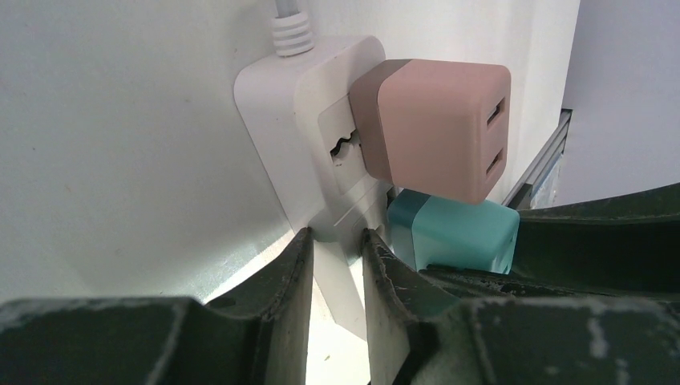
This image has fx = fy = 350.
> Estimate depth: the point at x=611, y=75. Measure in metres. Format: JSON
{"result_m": 0.511}
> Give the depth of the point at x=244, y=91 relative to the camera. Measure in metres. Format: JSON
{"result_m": 0.115}
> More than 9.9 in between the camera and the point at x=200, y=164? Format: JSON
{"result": false}
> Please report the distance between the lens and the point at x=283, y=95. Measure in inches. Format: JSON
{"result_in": 4.1}
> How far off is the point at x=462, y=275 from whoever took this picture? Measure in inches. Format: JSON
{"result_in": 5.0}
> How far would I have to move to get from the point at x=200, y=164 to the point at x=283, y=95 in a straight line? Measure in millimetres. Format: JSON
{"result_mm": 38}
